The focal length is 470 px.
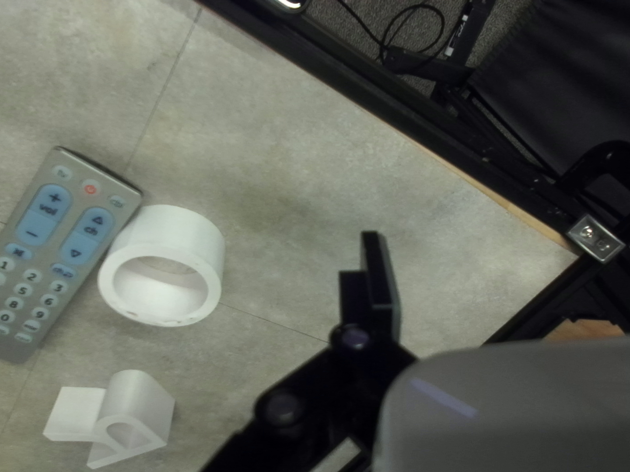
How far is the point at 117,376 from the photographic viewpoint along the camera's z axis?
1.206 feet

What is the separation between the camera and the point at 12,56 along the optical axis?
23.4cm

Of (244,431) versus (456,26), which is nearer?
(244,431)

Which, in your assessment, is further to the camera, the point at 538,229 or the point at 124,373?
the point at 124,373

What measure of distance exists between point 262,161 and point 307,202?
0.04 m

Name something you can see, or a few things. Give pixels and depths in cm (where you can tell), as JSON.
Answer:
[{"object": "white ring", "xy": [160, 265]}, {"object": "grey remote", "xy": [40, 251], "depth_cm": 27.2}, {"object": "grey table", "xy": [321, 132], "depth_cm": 26.7}, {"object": "small white bracket", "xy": [111, 426], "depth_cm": 36.3}]

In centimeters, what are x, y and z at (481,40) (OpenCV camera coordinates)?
(42.9, -50.2, 119.1)

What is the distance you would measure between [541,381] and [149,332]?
318mm

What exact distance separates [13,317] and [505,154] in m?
0.32

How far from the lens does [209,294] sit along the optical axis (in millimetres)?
278

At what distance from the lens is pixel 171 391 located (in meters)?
0.39

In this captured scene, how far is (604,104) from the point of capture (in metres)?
0.79

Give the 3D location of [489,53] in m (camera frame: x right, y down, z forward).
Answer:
(0.449, -0.469, 1.189)

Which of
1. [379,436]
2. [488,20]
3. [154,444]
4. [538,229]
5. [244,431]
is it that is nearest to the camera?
[379,436]

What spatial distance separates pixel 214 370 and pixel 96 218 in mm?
165

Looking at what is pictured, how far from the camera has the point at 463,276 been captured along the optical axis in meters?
0.34

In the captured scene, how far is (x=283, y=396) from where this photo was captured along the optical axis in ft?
0.32

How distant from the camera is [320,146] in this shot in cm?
27.1
